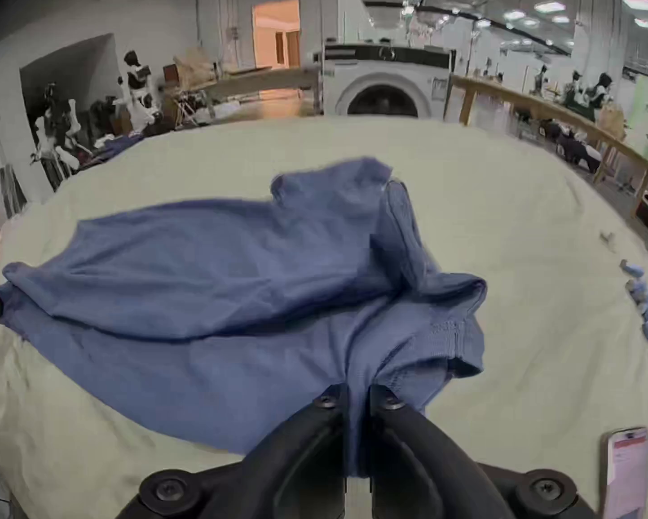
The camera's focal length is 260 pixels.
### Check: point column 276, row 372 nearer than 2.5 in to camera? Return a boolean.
False

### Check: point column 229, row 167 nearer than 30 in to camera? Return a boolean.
True

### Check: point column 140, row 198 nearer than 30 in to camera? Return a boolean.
True

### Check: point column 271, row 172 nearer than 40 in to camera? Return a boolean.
True

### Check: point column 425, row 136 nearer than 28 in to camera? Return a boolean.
True

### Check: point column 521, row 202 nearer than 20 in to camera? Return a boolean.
True

